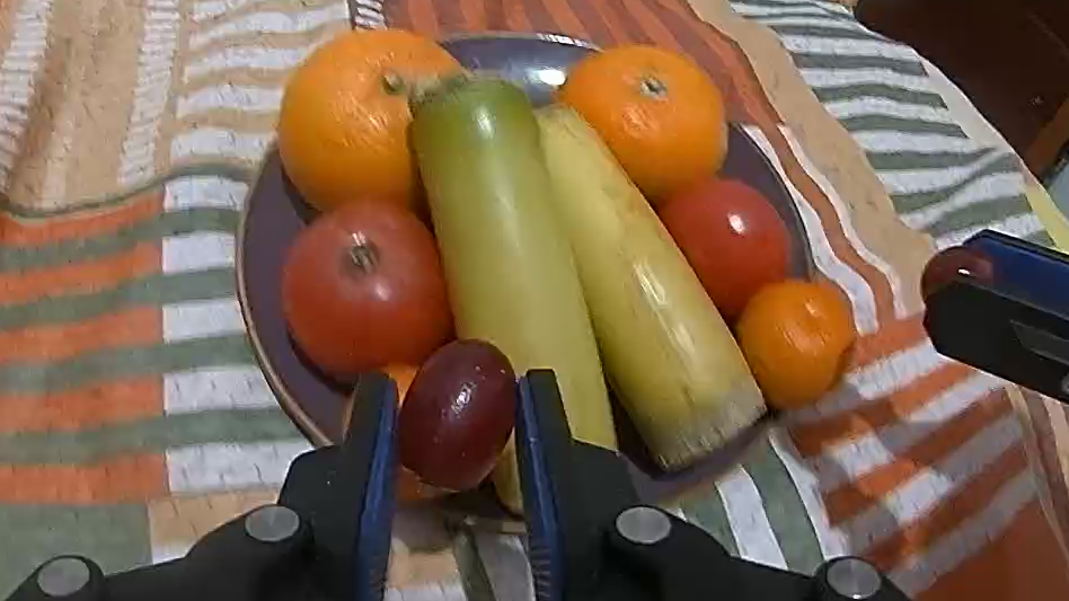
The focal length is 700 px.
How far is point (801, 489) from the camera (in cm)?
17.9
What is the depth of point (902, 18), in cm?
165.2
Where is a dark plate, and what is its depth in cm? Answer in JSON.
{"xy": [518, 59], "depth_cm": 27.1}
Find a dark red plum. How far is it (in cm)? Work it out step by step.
Pixel: (457, 415)
Edges: (425, 482), (491, 346)
Size in pixels = sqrt((491 - 425)^2 + (482 - 346)^2) = 151 px
Actual size: about 2.6 cm
Depth = focal length * actual size / size in pixels = 700 * 2.6 / 151 = 12.1 cm
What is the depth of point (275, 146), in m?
0.235
